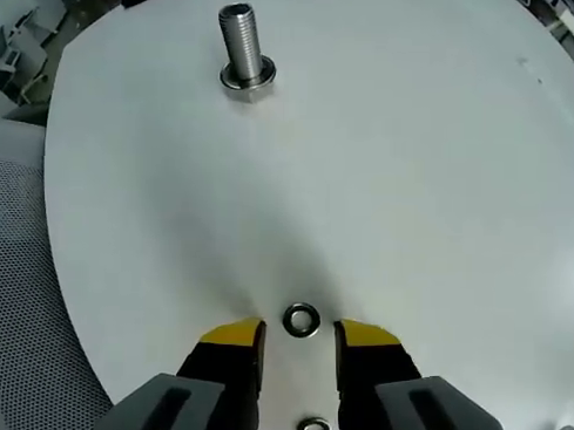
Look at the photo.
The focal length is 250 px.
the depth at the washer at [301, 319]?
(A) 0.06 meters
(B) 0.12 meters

(B)

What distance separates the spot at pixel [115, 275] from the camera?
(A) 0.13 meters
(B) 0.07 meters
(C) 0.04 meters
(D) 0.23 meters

(A)

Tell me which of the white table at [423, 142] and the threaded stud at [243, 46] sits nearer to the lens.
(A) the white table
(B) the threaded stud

(B)

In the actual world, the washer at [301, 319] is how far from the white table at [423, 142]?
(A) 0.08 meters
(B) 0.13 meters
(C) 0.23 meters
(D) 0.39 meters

(B)

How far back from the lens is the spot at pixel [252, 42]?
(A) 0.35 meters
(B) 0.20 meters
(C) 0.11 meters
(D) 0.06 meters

(C)

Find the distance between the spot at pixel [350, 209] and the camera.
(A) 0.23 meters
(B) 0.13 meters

(B)

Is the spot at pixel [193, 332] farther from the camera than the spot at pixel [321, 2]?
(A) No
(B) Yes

(A)

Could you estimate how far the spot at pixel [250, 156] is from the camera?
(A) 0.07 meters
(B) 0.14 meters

(B)

